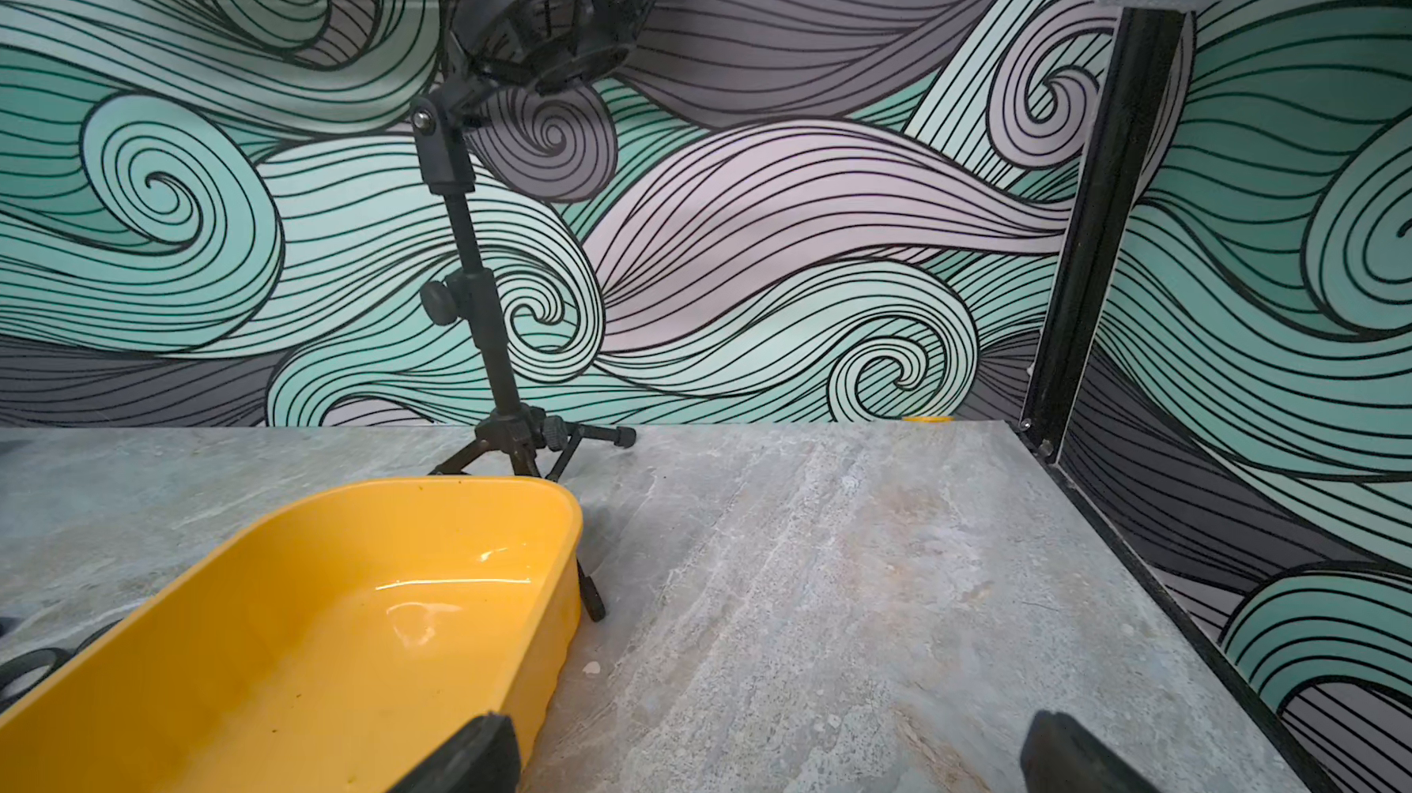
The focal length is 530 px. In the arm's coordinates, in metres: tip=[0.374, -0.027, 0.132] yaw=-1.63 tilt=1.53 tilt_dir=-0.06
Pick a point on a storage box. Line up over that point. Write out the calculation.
Storage box: pixel (276, 669)
Spot straight below the gripper: below the picture
Gap right in the picture ≈ -0.233 m
Gap up in the picture ≈ 0.110 m
Picture right, in the arm's axes = (cos(yaw), sin(yaw)) = (cos(-1.63), sin(-1.63)) = (-0.059, -0.998)
Picture up, in the arm's axes = (-sin(yaw), cos(yaw)) = (0.998, -0.059)
Move = gap right × picture right + gap up × picture up = -0.233 × (-0.059, -0.998) + 0.110 × (0.998, -0.059) = (0.124, 0.226) m
Goal = tip + move = (0.374, -0.027) + (0.124, 0.226) = (0.498, 0.199) m
Length of the move = √(0.124² + 0.226²) = 0.258 m
Lined up before moving (within 0.02 m)? 0.258 ≥ 0.02, so no
